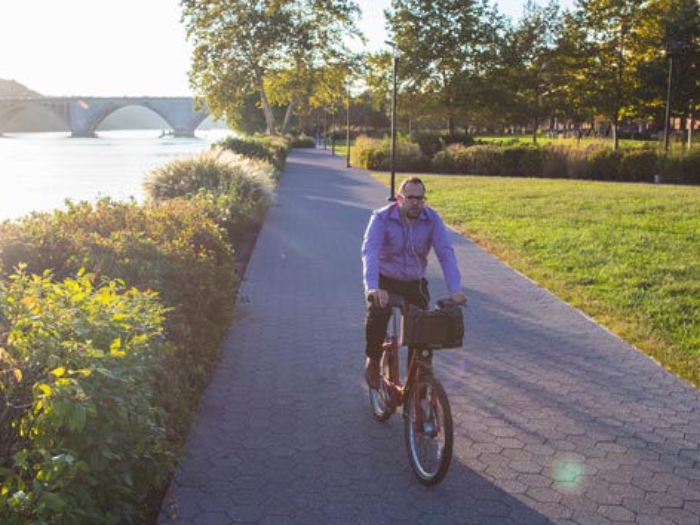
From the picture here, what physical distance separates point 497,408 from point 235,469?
226 cm

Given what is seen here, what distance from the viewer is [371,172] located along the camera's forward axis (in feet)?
115

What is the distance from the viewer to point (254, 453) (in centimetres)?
478

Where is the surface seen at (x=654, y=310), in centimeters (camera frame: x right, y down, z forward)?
(347, 54, 872)

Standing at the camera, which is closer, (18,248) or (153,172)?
(18,248)

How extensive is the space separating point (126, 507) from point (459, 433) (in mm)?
2865

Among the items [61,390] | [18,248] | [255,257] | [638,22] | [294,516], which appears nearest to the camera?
[61,390]

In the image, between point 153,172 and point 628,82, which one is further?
point 628,82

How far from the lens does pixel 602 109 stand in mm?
42687

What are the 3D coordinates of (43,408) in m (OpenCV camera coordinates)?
(-1.16, 0.56, 2.56)

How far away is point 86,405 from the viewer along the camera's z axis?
2547mm

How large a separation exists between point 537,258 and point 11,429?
10332 mm

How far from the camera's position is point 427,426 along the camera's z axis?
4.45 m

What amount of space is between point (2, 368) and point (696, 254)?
11.1 m

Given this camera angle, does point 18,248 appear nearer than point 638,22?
Yes

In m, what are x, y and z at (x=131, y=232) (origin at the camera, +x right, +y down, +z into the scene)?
(-2.16, -0.30, 6.73)

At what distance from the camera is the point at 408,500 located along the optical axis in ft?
14.0

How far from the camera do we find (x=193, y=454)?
15.4 ft

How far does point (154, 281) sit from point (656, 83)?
40494 millimetres

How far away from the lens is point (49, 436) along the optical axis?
2.64m

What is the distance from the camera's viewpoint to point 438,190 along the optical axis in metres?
23.8

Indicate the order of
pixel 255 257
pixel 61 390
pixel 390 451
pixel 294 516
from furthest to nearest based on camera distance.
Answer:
1. pixel 255 257
2. pixel 390 451
3. pixel 294 516
4. pixel 61 390

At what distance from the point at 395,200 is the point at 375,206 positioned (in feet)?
50.0
